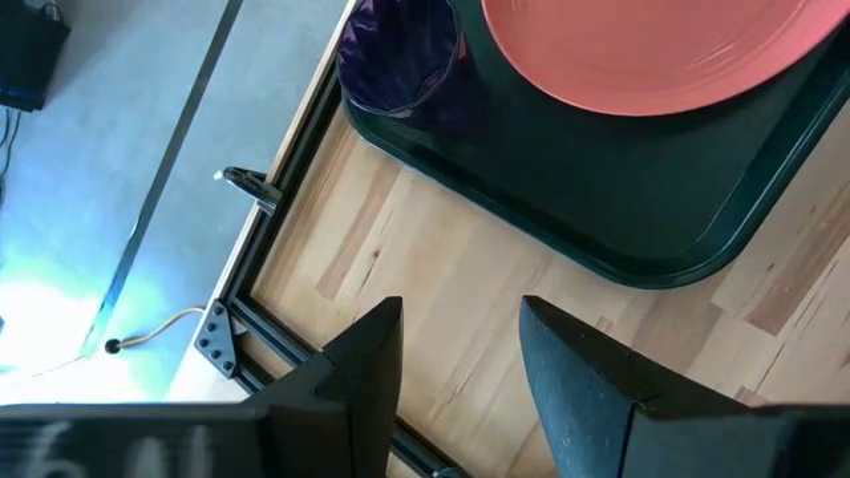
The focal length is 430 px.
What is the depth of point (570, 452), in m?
0.079
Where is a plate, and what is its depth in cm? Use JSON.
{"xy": [639, 57], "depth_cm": 32.1}
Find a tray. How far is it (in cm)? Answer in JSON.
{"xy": [644, 193], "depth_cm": 32.0}
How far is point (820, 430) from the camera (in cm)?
3.6
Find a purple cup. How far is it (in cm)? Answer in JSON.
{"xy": [408, 75], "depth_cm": 34.4}
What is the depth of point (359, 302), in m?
0.410
